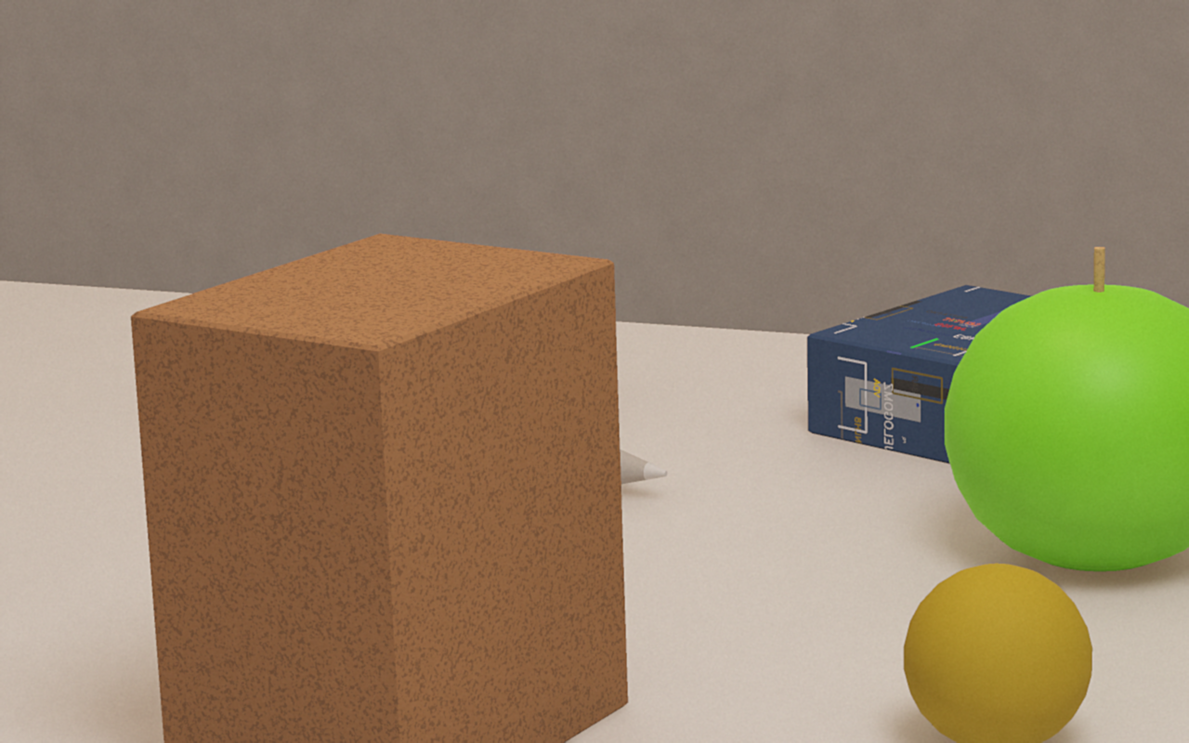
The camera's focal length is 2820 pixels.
[request] Is the camera more than 100 cm away from the surface at 855,685?
[reply] nope
[request] Guess how far the surface at 276,473 is from the lens. Report lengths in centimetres.
[reply] around 52.1 cm
[request] Which is the closer of the two, the surface at 604,39 or the ball at 998,656?
[reply] the ball at 998,656
[request] Distance, the box at 386,498 to the ball at 998,656, in centimetres?
[reply] around 12.2 cm
[request] What's the distance to the box at 386,498 from the camera position, in centimetres?
[reply] around 50.8 cm
[request] Checking: how far is the surface at 1068,345 from the surface at 347,252, in centimetres?
[reply] around 16.7 cm
